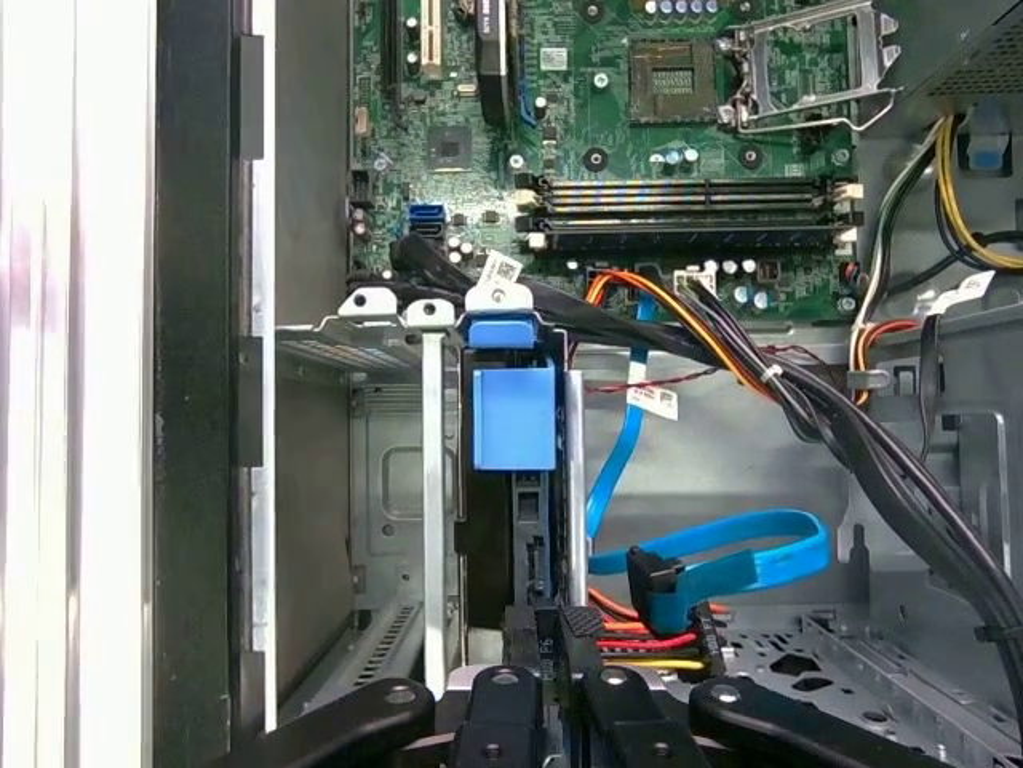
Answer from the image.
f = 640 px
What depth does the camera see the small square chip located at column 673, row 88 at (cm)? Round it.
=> Seen from the camera, the small square chip located at column 673, row 88 lies at a depth of 31 centimetres.
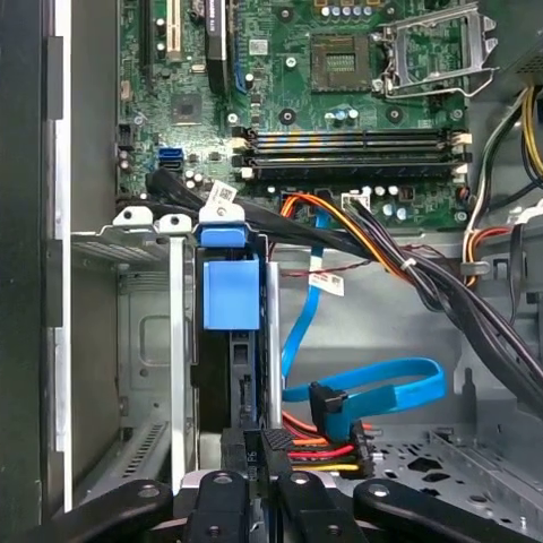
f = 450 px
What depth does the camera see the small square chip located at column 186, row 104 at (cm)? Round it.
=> Seen from the camera, the small square chip located at column 186, row 104 lies at a depth of 32 centimetres.
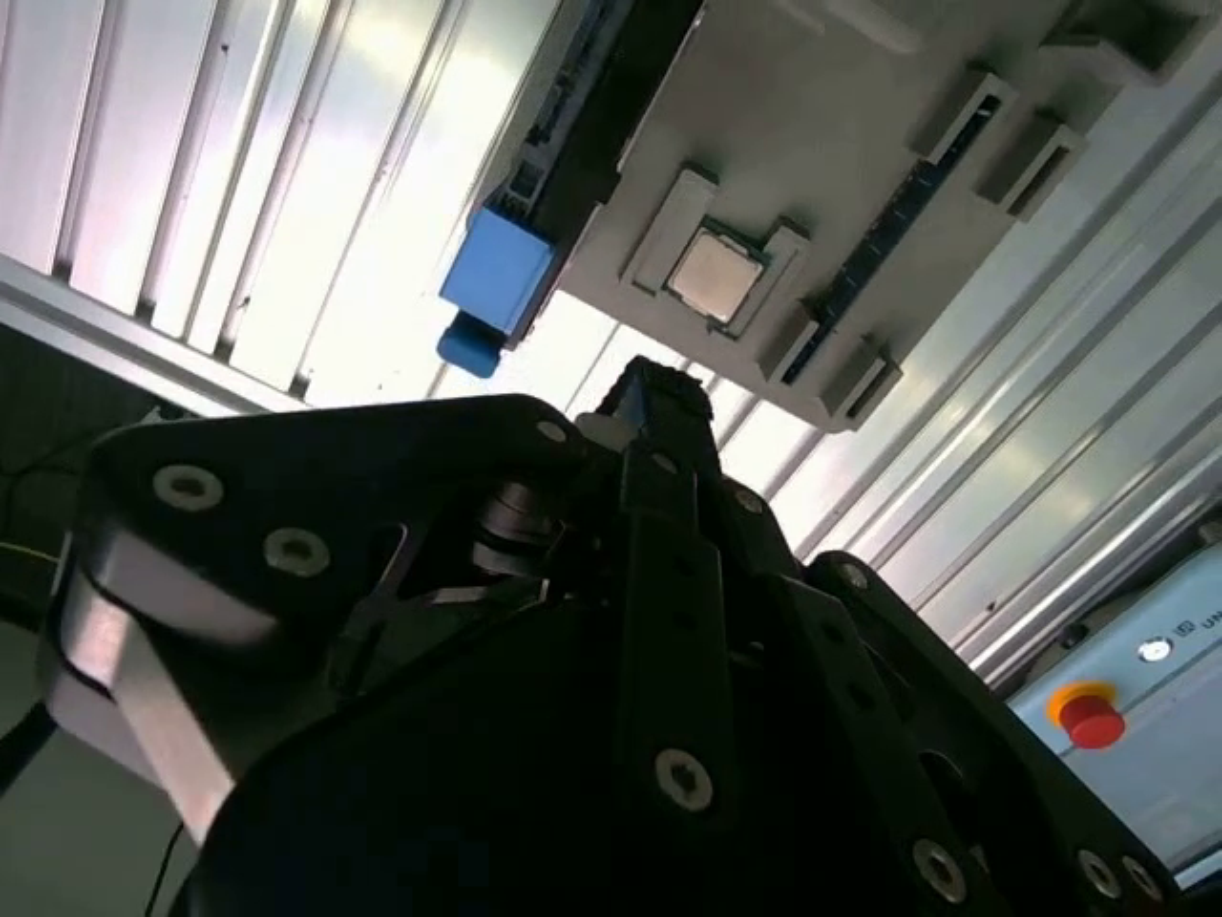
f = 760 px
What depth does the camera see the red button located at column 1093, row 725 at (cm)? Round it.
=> Seen from the camera, the red button located at column 1093, row 725 lies at a depth of 40 centimetres.
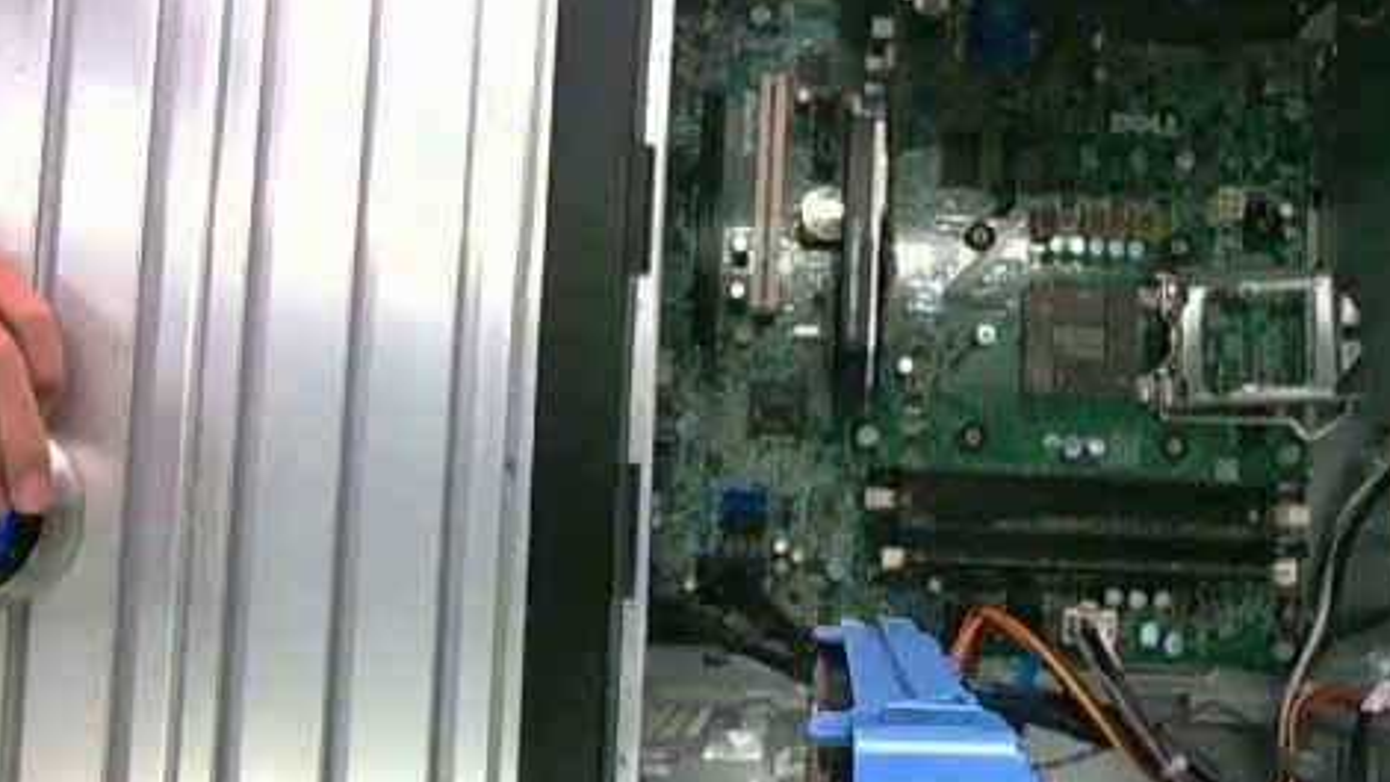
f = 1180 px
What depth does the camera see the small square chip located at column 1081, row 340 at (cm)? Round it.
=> Seen from the camera, the small square chip located at column 1081, row 340 lies at a depth of 43 centimetres.
